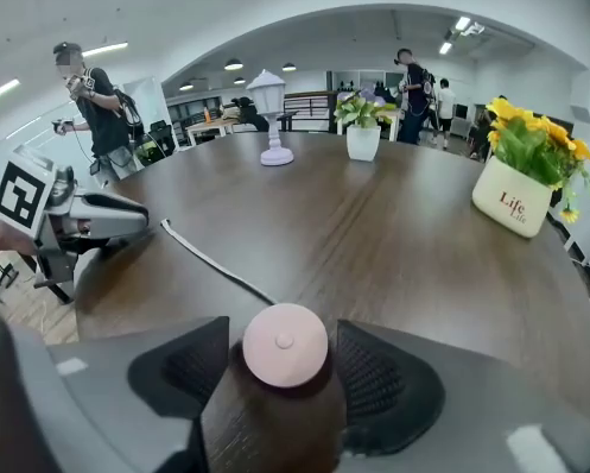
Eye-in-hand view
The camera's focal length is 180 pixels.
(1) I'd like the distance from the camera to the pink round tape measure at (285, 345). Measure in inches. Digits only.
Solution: 3.3
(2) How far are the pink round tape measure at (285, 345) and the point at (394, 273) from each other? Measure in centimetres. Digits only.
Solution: 11.2
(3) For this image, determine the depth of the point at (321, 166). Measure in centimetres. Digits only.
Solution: 34.8
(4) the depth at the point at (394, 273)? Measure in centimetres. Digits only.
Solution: 14.5
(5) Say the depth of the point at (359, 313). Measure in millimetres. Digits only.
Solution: 122
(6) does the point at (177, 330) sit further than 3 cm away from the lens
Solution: yep
